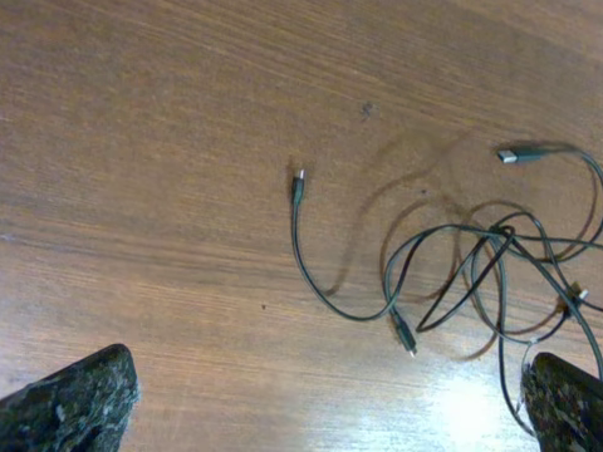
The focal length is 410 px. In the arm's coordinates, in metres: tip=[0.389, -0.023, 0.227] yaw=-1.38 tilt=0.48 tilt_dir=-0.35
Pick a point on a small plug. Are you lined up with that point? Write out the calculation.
Small plug: at (402, 327)
Where the gripper would land: (261, 253)
Error right in the image ~ 0.123 m
Error up in the image ~ -0.068 m
Image right, in the arm's axes = (cos(yaw), sin(yaw)) = (cos(-1.38), sin(-1.38)) = (0.190, -0.982)
Image up, in the arm's axes = (-sin(yaw), cos(yaw)) = (0.982, 0.190)
Move = error right * image right + error up * image up = 0.123 * (0.190, -0.982) + (-0.068) * (0.982, 0.190) = (-0.043, -0.134) m
Target = tip + move = (0.389, -0.023) + (-0.043, -0.134) = (0.346, -0.157) m
Length of the move = sqrt((-0.043)**2 + (-0.134)**2) = 0.141 m
Lined up (within 0.02 m)? 0.141 >= 0.02, so no
